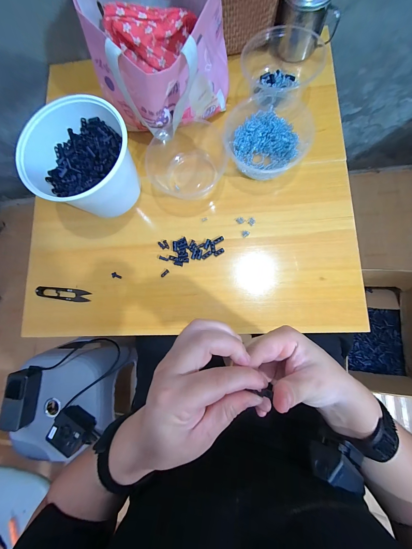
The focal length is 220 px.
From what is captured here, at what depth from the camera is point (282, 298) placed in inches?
14.66

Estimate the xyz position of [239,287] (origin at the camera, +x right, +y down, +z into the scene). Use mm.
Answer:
(59, 23, 381)

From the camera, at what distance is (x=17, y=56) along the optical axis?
483mm

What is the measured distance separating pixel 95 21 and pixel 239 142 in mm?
289

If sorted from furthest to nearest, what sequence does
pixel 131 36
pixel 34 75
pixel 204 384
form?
pixel 34 75 > pixel 131 36 > pixel 204 384

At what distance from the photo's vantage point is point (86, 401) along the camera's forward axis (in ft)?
1.881

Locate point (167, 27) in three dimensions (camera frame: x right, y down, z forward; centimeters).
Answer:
(-5.8, -38.0, 33.8)

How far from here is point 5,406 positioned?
51.8 centimetres

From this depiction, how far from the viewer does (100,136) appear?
1.216 ft

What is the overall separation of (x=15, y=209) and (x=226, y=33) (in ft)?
3.780

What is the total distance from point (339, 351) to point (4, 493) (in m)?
0.818

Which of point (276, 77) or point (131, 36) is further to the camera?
point (276, 77)

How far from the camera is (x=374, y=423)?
216 mm

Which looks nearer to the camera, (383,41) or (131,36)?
(131,36)

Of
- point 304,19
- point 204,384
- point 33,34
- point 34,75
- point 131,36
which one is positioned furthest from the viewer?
point 34,75

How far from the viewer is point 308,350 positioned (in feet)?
0.650

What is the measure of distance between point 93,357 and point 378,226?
1.065 meters

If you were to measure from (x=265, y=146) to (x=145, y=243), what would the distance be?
278mm

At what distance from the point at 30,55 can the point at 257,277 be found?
2.252 feet

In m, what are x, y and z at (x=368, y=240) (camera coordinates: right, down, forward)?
(0.646, -0.135, 0.874)

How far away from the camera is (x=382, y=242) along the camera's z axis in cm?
82.5

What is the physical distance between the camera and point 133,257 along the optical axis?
40.2 centimetres

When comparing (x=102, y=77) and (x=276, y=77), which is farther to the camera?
(x=276, y=77)
